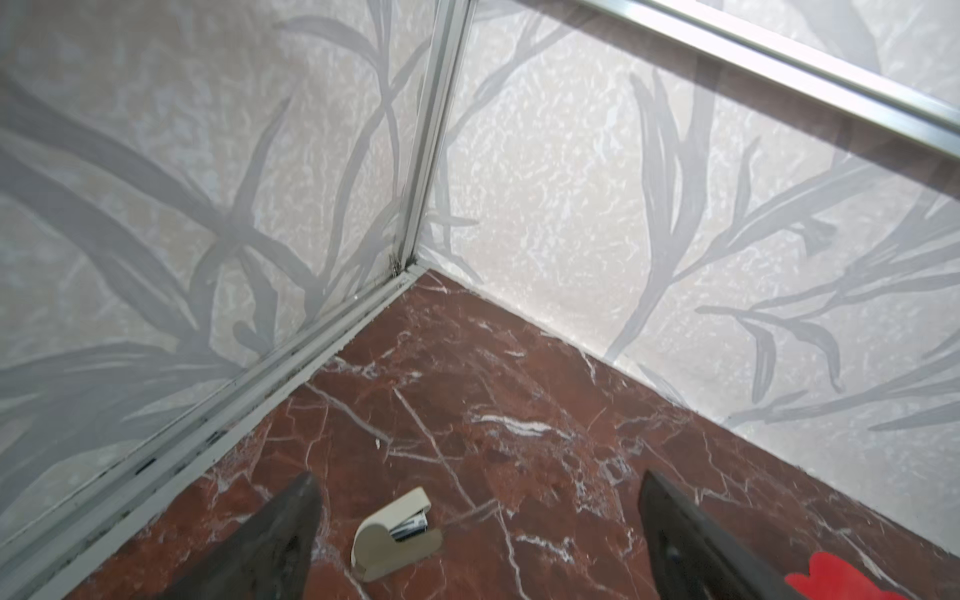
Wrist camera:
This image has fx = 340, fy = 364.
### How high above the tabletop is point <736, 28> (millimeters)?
393 mm

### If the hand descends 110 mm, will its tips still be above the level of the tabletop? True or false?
True

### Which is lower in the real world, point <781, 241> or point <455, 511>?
Point <455, 511>

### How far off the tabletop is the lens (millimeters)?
309 mm

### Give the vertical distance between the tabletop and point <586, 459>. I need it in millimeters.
0 mm

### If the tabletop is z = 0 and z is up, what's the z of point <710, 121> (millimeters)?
320 mm

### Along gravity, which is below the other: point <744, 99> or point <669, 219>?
Point <669, 219>

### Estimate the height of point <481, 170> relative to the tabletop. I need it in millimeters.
161 mm

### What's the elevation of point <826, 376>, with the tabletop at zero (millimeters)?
122 mm

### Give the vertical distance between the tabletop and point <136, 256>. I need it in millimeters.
120 mm

